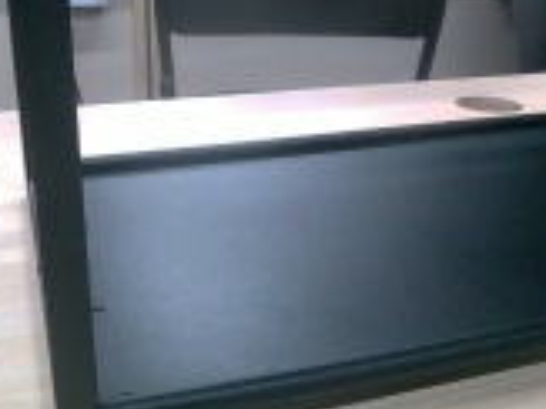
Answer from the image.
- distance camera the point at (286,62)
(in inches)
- The depth is 68.7 inches.
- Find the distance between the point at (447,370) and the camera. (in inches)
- It's roughly 9.0 inches from the lens.
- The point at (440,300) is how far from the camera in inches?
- Depth: 10.2 inches.
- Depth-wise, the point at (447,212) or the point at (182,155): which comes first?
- The nearer one is the point at (447,212).
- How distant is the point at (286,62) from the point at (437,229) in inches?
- Straight line: 58.0 inches.
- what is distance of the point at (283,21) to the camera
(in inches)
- The depth is 47.0 inches.
